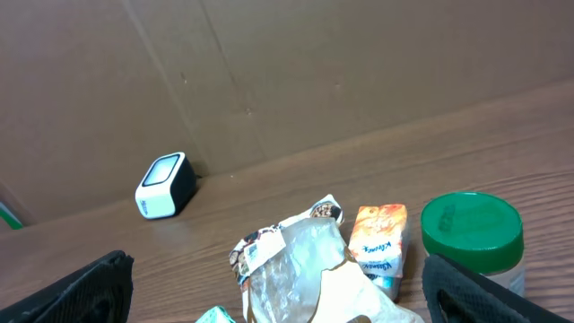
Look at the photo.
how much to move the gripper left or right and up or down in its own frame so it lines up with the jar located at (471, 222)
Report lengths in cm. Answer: right by 13.3cm, down by 5.5cm
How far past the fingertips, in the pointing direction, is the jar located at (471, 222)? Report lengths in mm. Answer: roughly 98mm
